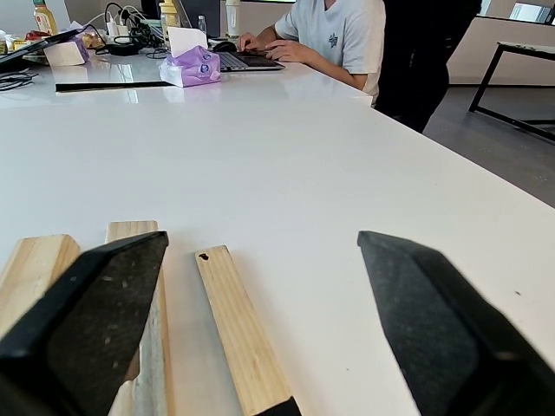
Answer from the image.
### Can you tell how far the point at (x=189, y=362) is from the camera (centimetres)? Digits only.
13.9

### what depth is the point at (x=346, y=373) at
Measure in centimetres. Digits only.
13.7

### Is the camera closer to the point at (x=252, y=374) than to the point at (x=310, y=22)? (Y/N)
Y

